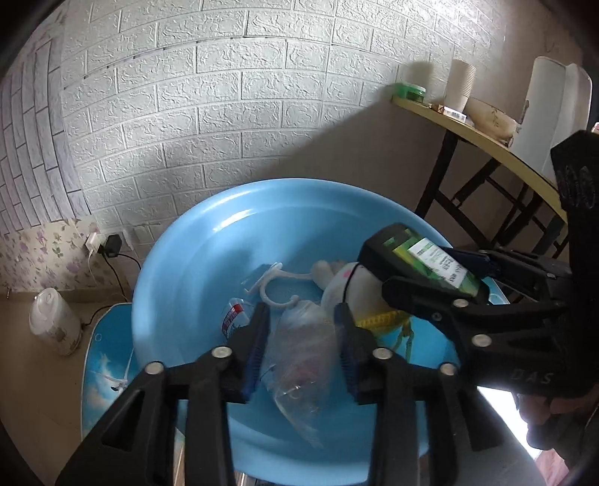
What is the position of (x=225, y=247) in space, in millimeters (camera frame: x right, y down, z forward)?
(-69, -2, 203)

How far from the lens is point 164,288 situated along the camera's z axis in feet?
0.437

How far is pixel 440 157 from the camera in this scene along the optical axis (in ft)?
1.724

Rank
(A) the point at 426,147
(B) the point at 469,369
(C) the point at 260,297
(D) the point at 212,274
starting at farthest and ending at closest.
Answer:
(A) the point at 426,147 → (C) the point at 260,297 → (D) the point at 212,274 → (B) the point at 469,369

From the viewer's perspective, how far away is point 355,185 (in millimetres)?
651

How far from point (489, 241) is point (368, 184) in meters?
0.393

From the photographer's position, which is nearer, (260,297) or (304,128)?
(260,297)

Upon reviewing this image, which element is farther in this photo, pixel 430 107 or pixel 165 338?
pixel 430 107

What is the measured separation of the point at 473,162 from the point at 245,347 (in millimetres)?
704

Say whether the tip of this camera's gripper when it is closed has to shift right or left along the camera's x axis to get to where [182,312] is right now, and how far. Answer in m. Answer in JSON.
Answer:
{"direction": "left", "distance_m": 0.083}

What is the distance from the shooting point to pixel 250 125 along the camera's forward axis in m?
0.466

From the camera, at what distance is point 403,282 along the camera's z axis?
10.8 cm

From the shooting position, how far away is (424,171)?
2.172ft

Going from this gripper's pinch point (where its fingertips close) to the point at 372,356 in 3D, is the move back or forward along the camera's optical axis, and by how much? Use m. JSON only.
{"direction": "back", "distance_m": 0.055}

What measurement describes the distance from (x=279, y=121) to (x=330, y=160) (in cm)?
17.6

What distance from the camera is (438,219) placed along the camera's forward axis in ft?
2.698

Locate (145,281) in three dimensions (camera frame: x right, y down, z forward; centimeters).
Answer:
(-9.8, 2.0, 12.1)

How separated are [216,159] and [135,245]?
38.9 centimetres

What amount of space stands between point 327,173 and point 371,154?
14.0cm

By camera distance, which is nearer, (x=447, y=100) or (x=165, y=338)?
(x=165, y=338)

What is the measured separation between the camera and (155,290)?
12.3 centimetres

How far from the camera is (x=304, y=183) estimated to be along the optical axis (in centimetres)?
22.8

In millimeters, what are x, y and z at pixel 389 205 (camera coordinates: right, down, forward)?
(90, -45, 216)

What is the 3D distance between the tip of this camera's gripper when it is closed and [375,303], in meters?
0.048

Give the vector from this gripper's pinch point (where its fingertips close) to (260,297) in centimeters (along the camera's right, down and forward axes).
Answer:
(-3.9, 1.3, 9.0)

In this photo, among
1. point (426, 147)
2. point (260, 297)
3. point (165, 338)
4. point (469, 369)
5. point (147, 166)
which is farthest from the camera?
point (426, 147)
